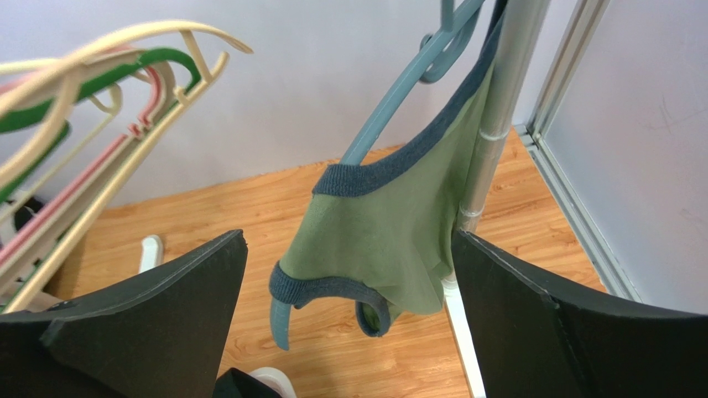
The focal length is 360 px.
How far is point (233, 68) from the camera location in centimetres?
54.5

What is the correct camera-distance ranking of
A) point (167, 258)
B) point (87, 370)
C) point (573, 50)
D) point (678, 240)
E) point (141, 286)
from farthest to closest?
point (167, 258) → point (573, 50) → point (678, 240) → point (141, 286) → point (87, 370)

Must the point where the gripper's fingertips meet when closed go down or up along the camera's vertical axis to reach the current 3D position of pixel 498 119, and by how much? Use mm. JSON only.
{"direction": "up", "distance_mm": 72}

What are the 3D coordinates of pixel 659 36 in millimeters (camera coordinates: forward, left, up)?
(452, -396, 206)

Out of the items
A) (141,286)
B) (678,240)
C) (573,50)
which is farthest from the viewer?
(573,50)

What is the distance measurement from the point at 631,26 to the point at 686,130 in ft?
0.53

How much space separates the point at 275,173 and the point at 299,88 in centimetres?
22.0

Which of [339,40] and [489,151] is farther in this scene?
[339,40]

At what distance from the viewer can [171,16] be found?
1.530ft

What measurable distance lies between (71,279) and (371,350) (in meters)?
0.59

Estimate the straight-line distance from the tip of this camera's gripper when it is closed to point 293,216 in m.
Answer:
0.56

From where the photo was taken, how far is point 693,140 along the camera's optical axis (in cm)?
43.4

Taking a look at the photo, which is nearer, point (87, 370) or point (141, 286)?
point (87, 370)

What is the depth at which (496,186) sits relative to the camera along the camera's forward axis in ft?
2.20

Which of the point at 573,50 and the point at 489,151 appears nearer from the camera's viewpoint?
the point at 489,151

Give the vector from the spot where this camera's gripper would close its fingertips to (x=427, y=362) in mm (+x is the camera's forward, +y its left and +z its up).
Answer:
(378, -117, -228)

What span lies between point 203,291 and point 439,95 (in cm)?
62.8

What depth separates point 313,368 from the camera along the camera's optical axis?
21.41 inches

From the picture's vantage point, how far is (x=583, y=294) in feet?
0.26

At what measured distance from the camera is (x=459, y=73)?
2.045 feet

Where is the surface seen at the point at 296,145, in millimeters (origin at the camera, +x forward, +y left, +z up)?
(707, 104, 103)

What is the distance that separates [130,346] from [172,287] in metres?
0.02

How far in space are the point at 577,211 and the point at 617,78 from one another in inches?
8.96

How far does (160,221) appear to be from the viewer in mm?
729

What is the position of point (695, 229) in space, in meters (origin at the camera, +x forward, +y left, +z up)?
(0.454, -0.444, -0.040)

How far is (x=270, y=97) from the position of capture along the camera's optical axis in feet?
1.97

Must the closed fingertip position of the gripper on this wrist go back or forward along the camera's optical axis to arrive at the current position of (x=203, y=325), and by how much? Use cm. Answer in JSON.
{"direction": "back", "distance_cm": 4.1}
